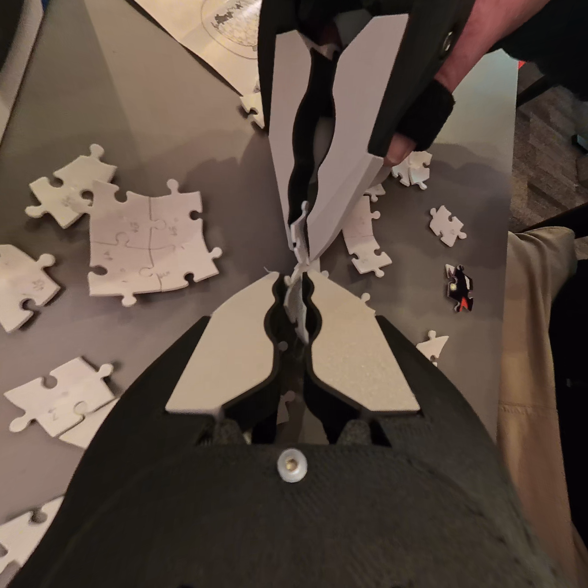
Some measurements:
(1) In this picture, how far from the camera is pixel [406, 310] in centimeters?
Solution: The depth of pixel [406, 310] is 18.3 cm.
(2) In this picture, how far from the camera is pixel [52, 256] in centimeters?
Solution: Looking through the camera, pixel [52, 256] is about 11.8 cm away.
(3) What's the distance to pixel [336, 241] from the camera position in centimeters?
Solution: Seen from the camera, pixel [336, 241] lies at a depth of 17.2 cm.
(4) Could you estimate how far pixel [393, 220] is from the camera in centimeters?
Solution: From the lens, pixel [393, 220] is about 19.2 cm away.
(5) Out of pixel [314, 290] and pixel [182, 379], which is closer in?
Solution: In the comparison between pixel [314, 290] and pixel [182, 379], the closer to the camera is pixel [182, 379].
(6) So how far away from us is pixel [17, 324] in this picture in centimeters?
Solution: The depth at pixel [17, 324] is 10.8 cm.
